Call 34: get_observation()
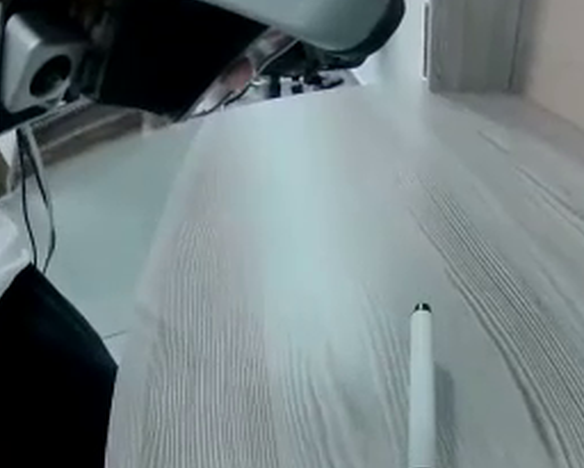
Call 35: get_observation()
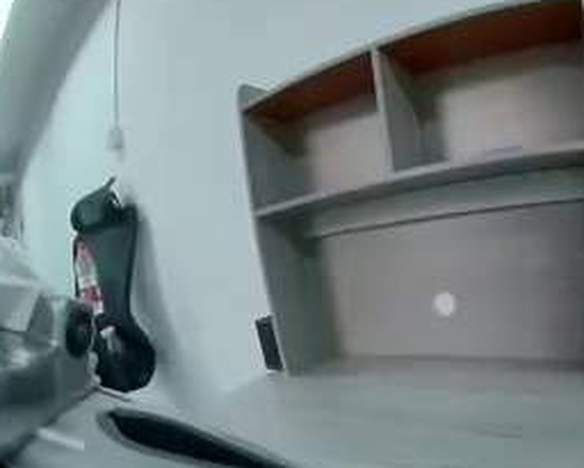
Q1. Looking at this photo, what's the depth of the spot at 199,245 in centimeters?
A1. 118.1cm

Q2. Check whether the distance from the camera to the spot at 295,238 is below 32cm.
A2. no

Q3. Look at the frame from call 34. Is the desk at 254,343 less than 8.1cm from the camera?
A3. no

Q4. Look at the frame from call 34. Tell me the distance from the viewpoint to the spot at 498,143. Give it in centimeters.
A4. 31.3cm

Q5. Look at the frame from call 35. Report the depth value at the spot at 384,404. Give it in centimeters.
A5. 45.4cm

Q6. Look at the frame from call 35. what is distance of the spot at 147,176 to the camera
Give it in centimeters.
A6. 142.0cm

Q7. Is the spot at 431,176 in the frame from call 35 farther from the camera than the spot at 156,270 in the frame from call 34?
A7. yes

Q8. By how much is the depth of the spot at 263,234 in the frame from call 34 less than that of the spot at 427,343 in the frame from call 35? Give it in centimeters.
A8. 35.6cm

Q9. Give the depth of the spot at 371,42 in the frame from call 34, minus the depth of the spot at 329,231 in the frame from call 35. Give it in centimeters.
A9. -66.3cm

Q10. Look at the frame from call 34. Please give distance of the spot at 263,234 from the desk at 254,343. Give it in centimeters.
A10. 9.7cm

